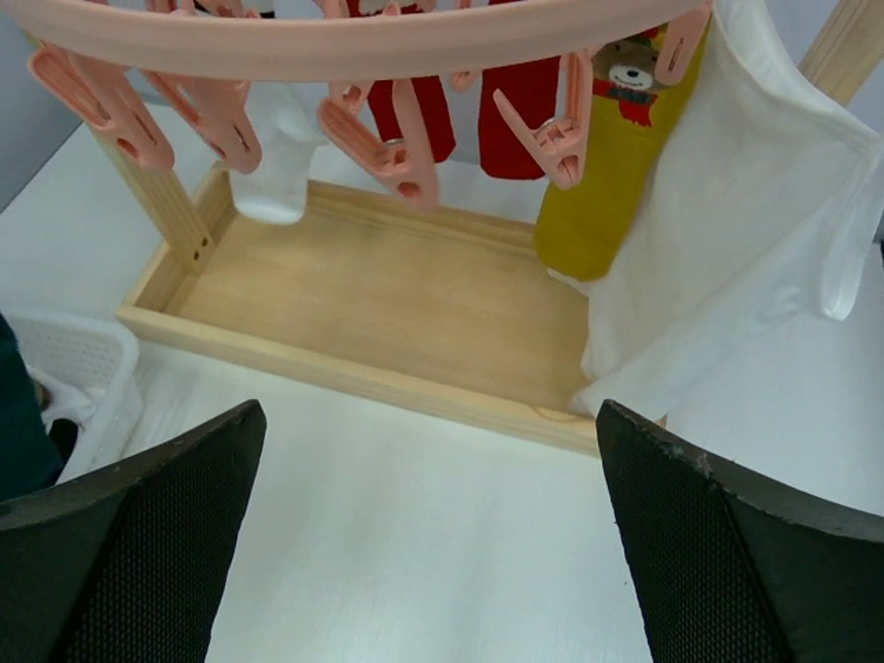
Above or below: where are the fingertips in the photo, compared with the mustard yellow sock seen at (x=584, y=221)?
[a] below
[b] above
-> a
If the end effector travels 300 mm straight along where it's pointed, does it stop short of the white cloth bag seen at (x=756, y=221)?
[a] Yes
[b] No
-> b
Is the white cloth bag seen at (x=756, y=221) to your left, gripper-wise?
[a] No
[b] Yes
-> a
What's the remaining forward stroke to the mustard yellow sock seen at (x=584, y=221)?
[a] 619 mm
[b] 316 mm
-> b
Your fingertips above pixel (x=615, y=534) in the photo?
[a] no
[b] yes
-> b
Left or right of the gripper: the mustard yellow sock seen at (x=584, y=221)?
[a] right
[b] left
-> a
